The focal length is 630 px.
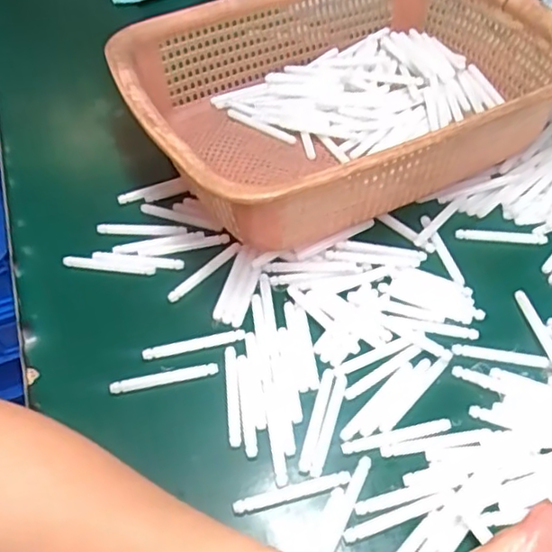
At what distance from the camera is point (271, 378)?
0.345 metres

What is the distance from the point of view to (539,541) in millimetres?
198

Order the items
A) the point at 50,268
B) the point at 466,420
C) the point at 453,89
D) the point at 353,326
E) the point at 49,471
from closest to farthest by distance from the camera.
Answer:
1. the point at 49,471
2. the point at 466,420
3. the point at 353,326
4. the point at 50,268
5. the point at 453,89

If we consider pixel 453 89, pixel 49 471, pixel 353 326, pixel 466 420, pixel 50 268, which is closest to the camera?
pixel 49 471

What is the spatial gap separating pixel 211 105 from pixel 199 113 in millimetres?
11

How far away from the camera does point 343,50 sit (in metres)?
0.507

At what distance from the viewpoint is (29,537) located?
0.251 meters

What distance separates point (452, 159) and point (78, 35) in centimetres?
39.5

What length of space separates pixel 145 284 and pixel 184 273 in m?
0.025

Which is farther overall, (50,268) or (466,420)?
(50,268)

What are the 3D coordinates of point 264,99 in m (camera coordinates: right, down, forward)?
(-0.009, -0.135, 0.480)

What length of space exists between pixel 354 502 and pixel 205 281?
6.28 inches

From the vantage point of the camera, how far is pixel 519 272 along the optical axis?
0.381 metres

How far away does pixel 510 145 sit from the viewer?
0.411 meters

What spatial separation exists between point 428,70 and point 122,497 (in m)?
0.381

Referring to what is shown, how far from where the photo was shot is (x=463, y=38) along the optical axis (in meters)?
0.489

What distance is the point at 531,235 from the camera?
399mm

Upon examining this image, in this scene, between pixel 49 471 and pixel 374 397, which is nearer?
pixel 49 471

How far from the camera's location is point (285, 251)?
0.389 meters

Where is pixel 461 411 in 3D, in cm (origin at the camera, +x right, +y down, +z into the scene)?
(9.8, 7.2, 32.8)

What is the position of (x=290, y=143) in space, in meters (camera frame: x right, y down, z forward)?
(0.011, -0.096, 0.453)

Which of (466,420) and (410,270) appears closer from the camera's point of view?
(466,420)

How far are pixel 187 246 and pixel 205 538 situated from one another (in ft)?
0.670
